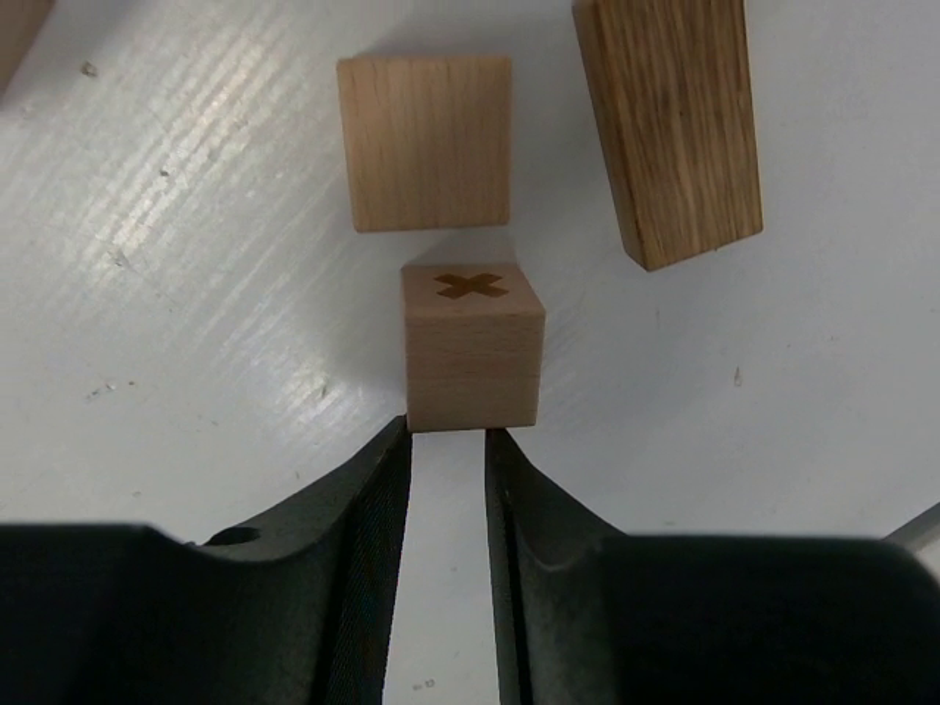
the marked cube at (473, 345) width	3.0 cm.
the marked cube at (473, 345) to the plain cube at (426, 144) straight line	4.2 cm.
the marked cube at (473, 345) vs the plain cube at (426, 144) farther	The marked cube.
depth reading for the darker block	12.0 cm.
